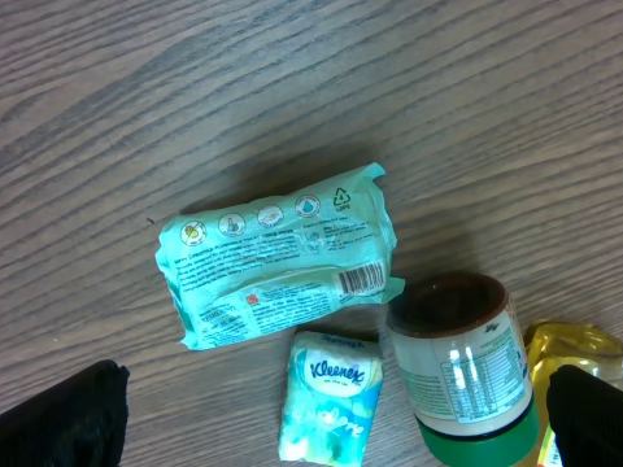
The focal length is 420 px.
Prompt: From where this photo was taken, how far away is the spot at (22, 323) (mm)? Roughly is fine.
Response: 254

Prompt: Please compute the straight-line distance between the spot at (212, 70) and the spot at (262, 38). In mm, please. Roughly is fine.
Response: 31

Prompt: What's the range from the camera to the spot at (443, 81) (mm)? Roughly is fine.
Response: 218

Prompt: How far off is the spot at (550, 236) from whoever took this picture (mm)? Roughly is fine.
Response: 241

